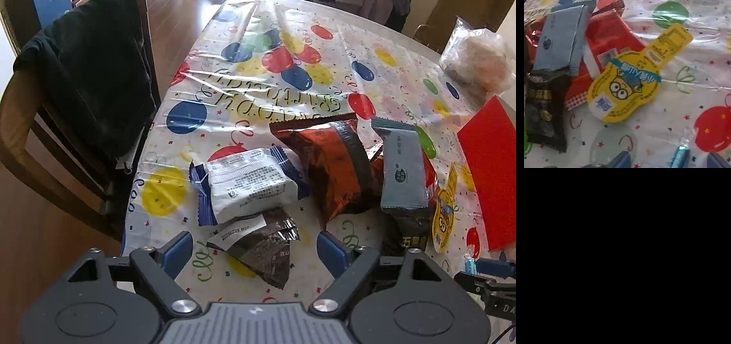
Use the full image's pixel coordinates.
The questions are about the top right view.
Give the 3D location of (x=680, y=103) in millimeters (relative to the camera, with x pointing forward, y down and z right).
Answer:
(185, 18, 47)

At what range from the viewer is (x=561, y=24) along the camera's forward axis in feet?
0.697

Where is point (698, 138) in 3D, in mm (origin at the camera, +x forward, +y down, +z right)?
(164, 45, 58)

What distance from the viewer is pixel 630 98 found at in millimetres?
190

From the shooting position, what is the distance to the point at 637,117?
0.189 m

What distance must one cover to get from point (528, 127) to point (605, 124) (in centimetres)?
8.1

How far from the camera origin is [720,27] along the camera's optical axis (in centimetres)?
22.2

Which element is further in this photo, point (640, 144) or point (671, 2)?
point (671, 2)

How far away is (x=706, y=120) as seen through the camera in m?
0.170

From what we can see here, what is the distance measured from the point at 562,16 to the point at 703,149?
19.2cm

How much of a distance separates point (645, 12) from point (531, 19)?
214 mm

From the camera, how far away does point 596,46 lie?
213 mm

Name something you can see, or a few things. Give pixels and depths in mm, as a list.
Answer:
- small blue-wrapped candy (677, 166): 146 mm

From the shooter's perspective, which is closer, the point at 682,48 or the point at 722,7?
the point at 682,48

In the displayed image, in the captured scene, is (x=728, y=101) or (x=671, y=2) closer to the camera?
(x=728, y=101)

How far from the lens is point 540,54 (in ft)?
0.703

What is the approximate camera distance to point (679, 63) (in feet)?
0.682
